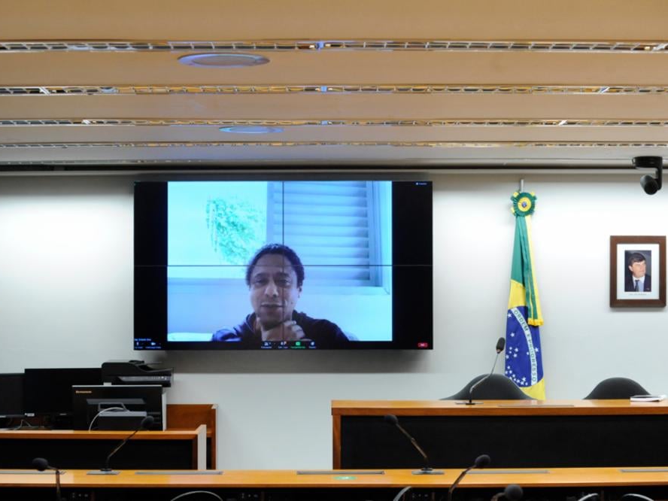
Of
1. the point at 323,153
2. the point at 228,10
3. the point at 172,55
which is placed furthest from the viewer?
the point at 323,153

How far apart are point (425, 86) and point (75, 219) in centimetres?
458

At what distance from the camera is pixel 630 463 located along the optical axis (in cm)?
627

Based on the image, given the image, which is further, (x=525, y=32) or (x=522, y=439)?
(x=522, y=439)

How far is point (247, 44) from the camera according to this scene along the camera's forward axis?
419 centimetres

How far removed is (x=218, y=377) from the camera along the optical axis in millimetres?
8555

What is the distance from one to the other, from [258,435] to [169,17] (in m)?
5.43

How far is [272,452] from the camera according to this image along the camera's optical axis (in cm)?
855

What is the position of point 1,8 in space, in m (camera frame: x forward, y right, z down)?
(3.62, -1.26, -0.91)

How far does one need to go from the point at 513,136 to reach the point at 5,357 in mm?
4964

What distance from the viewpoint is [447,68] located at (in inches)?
184

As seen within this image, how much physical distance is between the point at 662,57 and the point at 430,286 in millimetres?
4167

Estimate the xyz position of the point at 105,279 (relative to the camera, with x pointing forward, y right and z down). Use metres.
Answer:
(8.65, -2.06, 0.26)

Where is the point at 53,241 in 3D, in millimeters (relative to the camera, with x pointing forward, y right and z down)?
(8686, -2543, -85)

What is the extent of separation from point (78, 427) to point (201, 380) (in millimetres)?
1966

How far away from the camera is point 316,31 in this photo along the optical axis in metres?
3.96

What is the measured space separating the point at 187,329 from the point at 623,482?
447 centimetres

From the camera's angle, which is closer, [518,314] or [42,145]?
[42,145]

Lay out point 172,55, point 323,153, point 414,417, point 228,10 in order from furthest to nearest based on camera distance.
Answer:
1. point 323,153
2. point 414,417
3. point 172,55
4. point 228,10

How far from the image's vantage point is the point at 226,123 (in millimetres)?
6239

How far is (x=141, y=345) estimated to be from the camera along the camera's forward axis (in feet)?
27.4

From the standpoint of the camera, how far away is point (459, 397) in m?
7.33

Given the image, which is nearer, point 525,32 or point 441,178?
point 525,32
